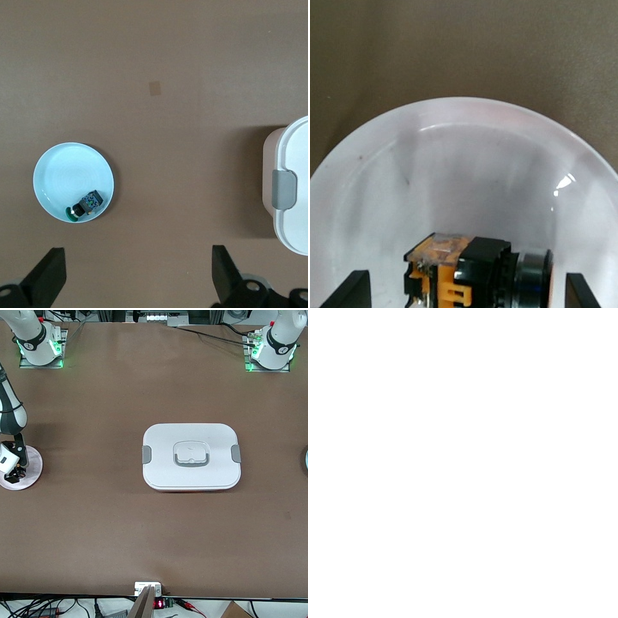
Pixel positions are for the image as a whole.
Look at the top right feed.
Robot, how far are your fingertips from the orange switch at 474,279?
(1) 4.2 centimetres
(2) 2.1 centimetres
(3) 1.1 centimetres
(2) 2.1 centimetres
